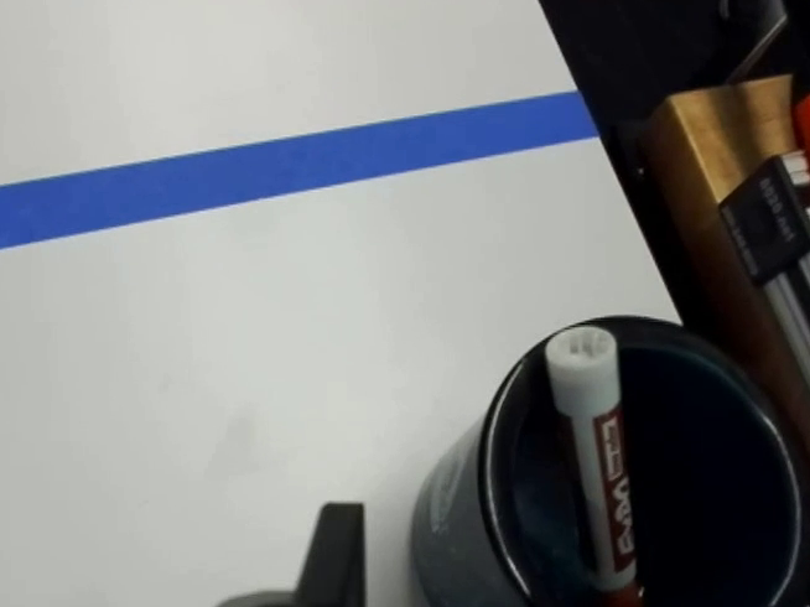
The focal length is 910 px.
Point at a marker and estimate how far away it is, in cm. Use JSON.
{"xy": [582, 348], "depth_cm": 24.5}
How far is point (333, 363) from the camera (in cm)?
33.1
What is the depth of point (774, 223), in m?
0.34
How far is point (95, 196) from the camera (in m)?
0.33
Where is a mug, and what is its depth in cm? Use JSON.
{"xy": [720, 472], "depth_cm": 28.0}
